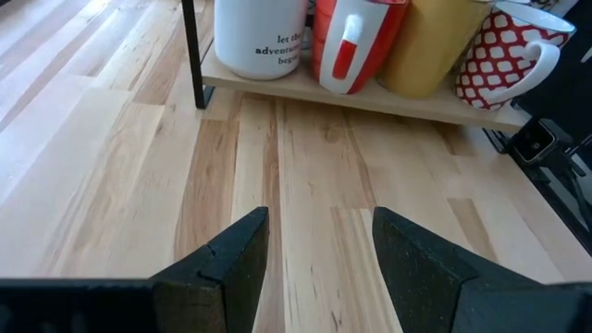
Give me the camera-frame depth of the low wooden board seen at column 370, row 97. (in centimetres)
35.8 cm.
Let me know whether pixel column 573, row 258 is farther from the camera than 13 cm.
Yes.
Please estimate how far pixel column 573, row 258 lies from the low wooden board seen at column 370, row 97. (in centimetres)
26.5 cm.
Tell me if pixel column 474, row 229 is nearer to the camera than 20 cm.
No.
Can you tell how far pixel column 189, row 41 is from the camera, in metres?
0.300 m.
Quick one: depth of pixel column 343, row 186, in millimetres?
313 mm.
